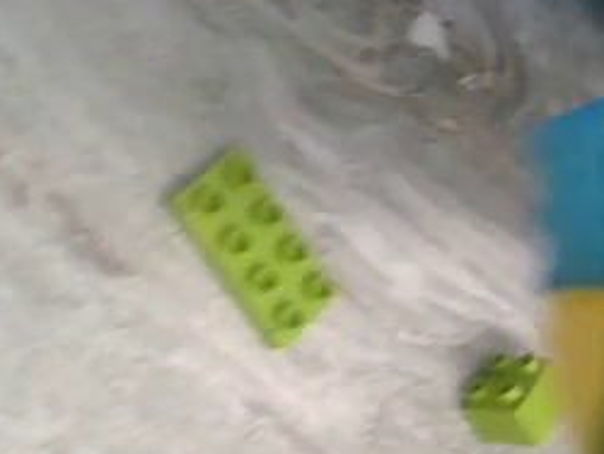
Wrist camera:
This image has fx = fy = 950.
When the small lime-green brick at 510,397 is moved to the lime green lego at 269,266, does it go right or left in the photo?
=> Left.
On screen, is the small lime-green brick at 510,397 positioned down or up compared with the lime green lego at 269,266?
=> Down.
